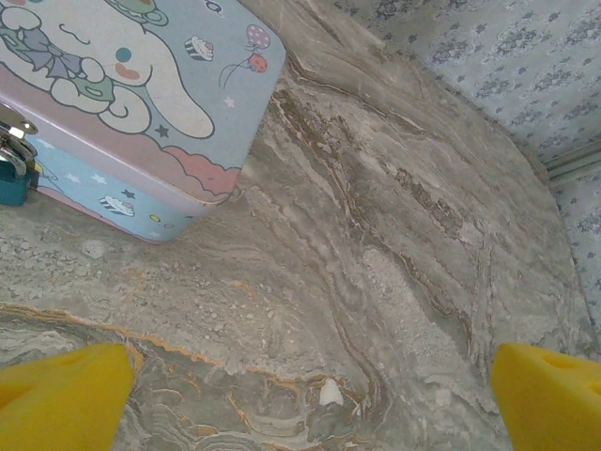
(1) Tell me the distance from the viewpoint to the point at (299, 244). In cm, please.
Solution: It's about 28.2 centimetres away.
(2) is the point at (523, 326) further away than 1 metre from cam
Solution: No.
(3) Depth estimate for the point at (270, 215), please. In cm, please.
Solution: The camera is 27.5 centimetres from the point at (270, 215).
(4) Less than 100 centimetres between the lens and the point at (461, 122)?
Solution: Yes.
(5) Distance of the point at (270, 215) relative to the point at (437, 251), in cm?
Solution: 21.1 centimetres or so.
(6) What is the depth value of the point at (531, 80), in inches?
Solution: Estimated at 22.1 inches.
